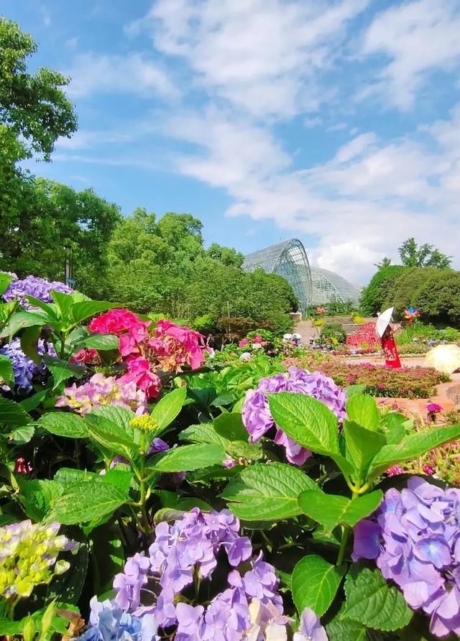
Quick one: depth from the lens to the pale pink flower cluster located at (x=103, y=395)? Looks like 49 in.
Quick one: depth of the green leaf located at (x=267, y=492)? Looks like 37 in.
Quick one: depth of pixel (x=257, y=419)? Looks like 42 in.
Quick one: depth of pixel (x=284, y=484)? Looks like 37 in.
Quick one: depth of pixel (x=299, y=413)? Looks like 39 in.
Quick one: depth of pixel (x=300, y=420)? Looks like 38 in.
